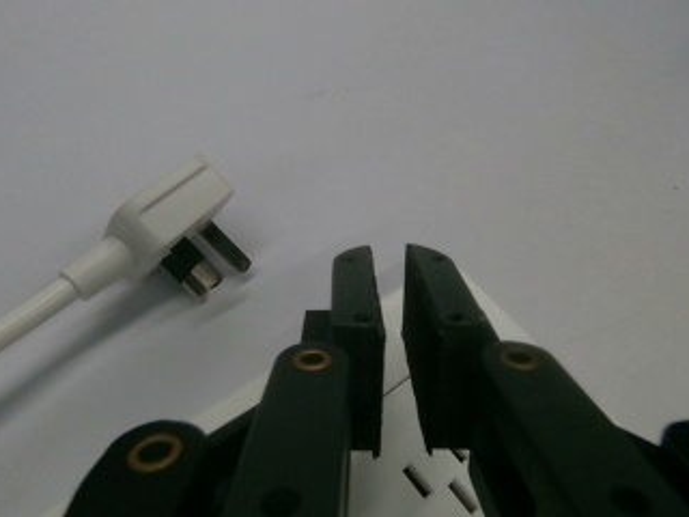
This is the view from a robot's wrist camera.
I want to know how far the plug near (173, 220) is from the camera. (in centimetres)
Maybe 12.8 cm.

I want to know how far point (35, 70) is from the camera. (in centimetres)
Maybe 20.5 cm.

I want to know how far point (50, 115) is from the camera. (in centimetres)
Maybe 18.9 cm.

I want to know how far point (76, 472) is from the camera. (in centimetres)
Maybe 11.6 cm.

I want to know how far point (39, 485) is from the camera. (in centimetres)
Maybe 11.3 cm.

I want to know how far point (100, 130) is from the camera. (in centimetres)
Maybe 18.8 cm.

